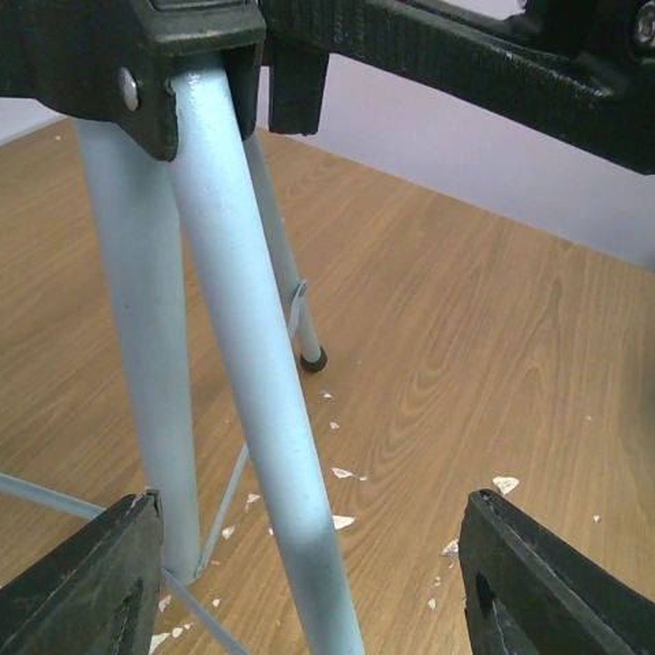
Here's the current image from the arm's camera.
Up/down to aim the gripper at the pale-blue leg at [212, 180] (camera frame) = Up
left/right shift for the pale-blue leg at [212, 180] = 16 mm left
